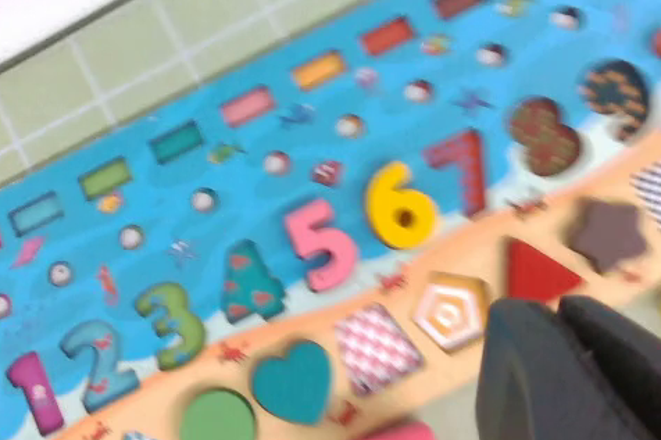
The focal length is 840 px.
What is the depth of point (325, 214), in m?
0.389
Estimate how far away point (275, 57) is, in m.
0.416
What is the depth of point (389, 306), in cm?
38.1
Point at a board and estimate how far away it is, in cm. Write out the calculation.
Location: (311, 218)
Edges: (276, 48), (450, 387)
Size in the image = sqrt((450 - 276)^2 + (387 - 48)^2) = 381 px
Real size: about 17.6 cm
Depth = focal length * real size / size in the image = 840 * 17.6 / 381 = 38.8 cm
